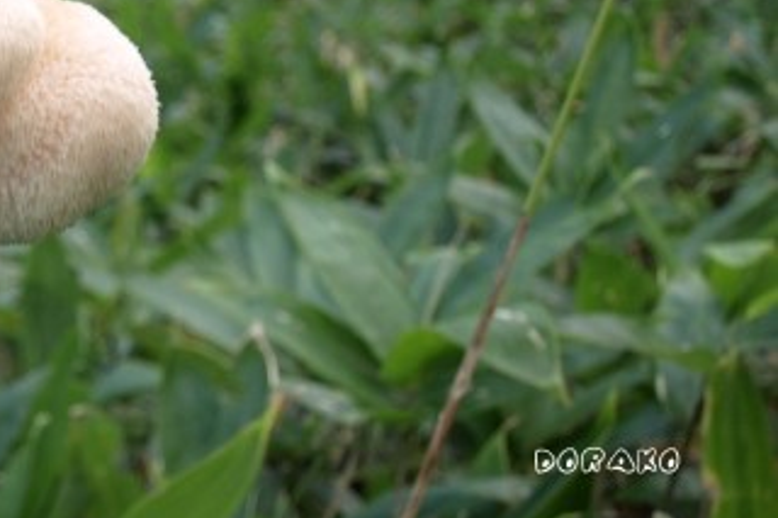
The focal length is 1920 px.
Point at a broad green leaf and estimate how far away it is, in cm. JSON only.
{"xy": [433, 511], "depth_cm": 126.7}
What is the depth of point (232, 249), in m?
1.667
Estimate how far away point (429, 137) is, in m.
1.860
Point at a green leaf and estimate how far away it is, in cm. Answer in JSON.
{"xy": [351, 266], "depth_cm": 144.7}
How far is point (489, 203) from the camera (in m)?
1.618
